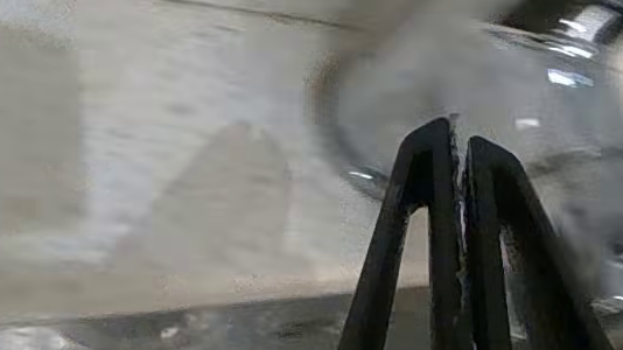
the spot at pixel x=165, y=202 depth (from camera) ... 210 mm.
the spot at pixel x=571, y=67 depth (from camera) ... 196 mm.
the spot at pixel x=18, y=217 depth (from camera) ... 188 mm.
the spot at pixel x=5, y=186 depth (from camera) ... 190 mm.
